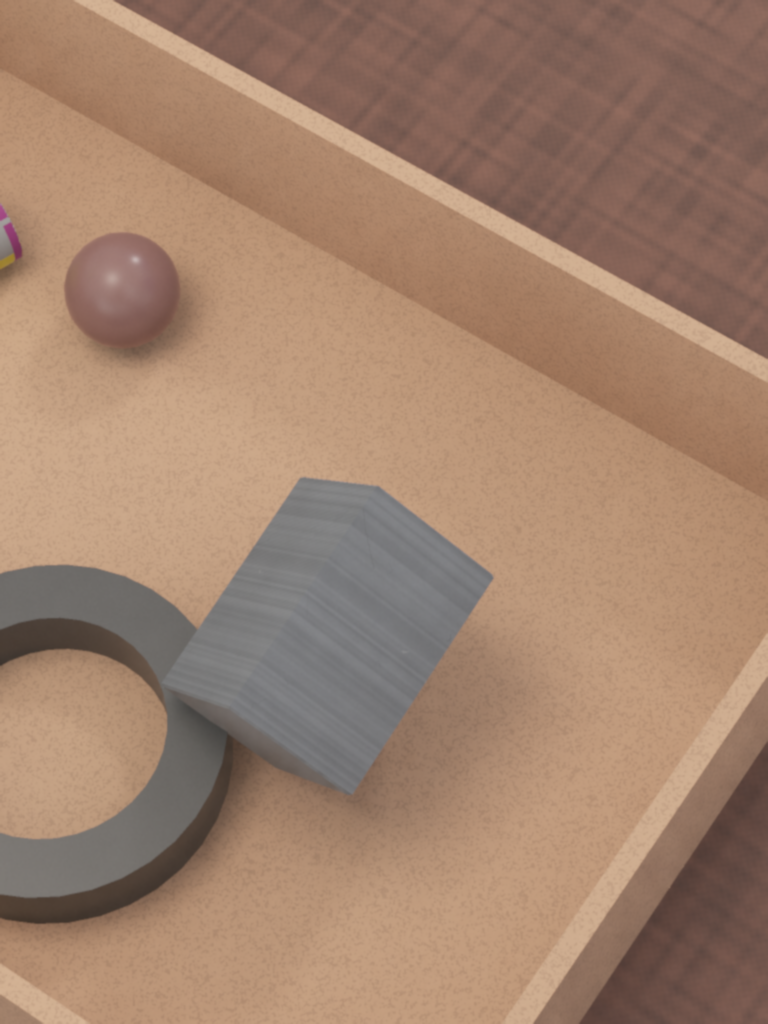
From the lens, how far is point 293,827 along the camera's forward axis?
3.057 feet

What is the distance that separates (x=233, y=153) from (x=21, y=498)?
14.1 centimetres

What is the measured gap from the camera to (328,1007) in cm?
90.4

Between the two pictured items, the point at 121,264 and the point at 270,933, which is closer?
the point at 270,933

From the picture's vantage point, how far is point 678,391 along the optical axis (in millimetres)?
959

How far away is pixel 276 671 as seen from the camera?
865 millimetres

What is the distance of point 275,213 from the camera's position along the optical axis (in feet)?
3.385

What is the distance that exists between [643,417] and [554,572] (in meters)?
0.063

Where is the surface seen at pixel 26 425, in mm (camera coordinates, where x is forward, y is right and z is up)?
(1003, -122, 30)

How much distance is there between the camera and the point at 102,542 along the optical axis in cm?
98.1

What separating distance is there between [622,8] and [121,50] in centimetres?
19.6

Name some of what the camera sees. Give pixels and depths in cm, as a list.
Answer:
- box (328, 631): 87.1 cm

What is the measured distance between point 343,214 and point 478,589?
17.3 cm

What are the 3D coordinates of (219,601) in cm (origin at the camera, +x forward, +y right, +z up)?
(92.1, -5.2, -2.8)

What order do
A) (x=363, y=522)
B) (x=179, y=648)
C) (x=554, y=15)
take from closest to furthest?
1. (x=363, y=522)
2. (x=179, y=648)
3. (x=554, y=15)

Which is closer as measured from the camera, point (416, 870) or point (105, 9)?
point (416, 870)

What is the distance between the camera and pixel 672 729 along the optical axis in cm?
94.4

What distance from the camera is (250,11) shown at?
42.73 inches
